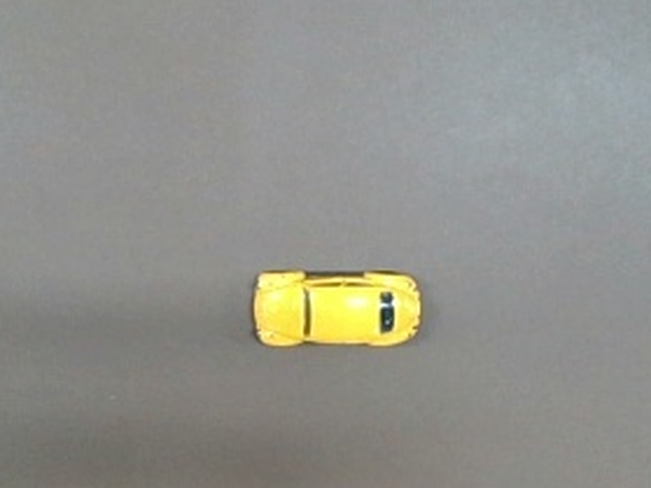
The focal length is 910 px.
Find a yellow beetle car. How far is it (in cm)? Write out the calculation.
Pixel: (369, 309)
Endpoints: (255, 309), (421, 309)
Apparent span = 421 - 255 = 166 px
Real span ≈ 10.3 cm
Depth = focal length · real span / apparent span = 910 · 10.3 / 166 = 56.5 cm
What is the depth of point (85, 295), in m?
0.599
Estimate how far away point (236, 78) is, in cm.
57.2
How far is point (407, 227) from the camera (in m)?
0.582
